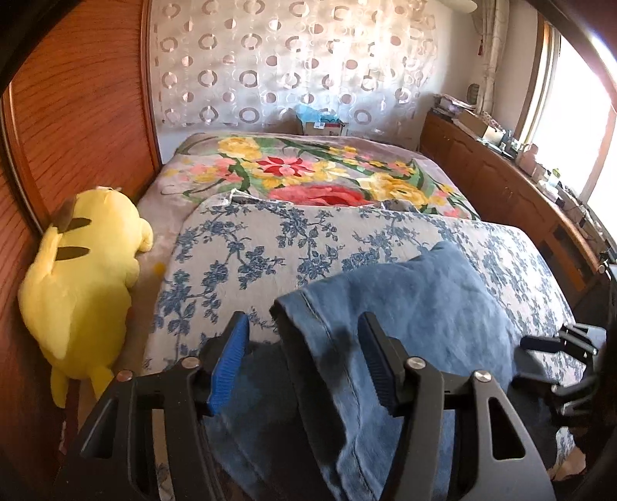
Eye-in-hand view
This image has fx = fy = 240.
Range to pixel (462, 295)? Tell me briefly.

Somewhere near 0.174m.

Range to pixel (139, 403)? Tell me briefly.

Somewhere near 0.055m.

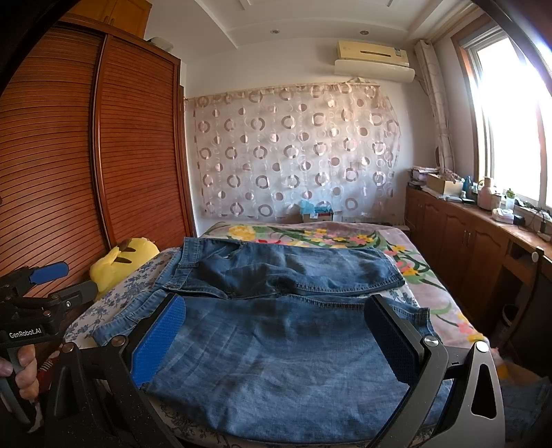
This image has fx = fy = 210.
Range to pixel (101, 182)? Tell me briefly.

Somewhere near 0.723m.

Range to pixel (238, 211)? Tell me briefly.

Somewhere near 2.281m.

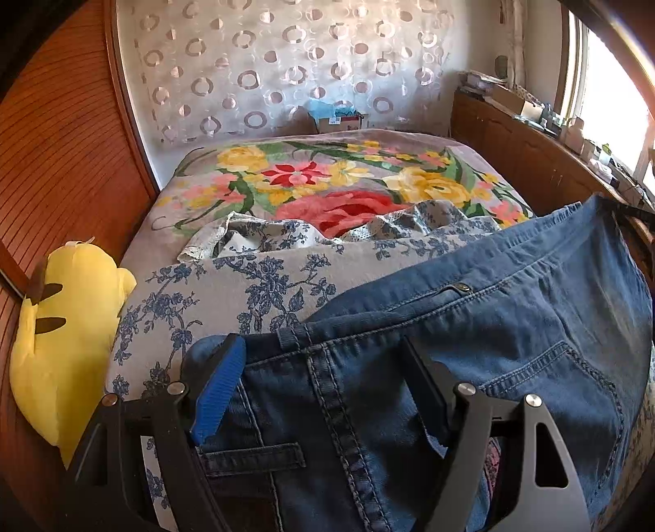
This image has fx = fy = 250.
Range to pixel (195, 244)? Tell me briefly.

Somewhere near 0.490m.

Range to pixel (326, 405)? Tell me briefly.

Somewhere near 0.096m.

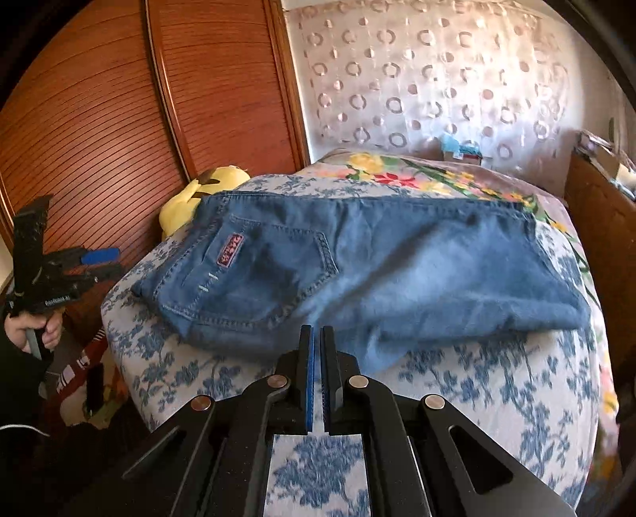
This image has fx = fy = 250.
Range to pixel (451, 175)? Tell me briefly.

Somewhere near 0.990m.

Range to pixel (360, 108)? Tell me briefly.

Somewhere near 1.715m.

